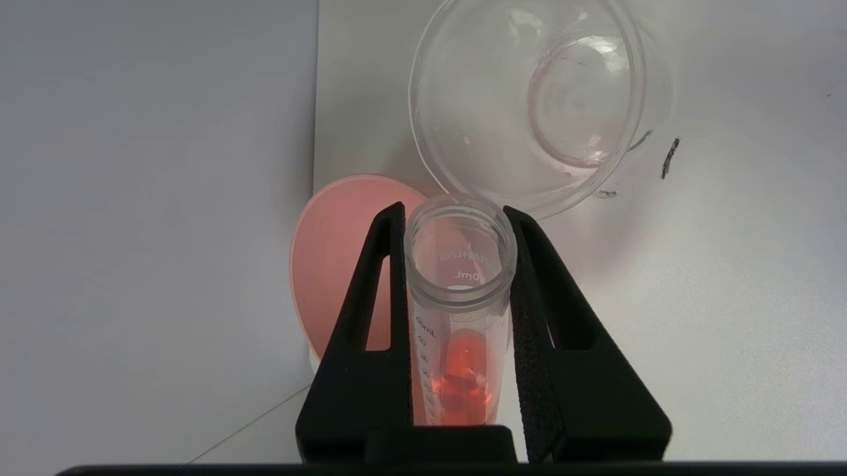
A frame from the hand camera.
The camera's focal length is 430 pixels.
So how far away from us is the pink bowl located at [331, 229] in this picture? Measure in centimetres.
around 27.9 centimeters
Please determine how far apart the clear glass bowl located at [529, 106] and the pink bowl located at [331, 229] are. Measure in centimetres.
around 14.3 centimeters
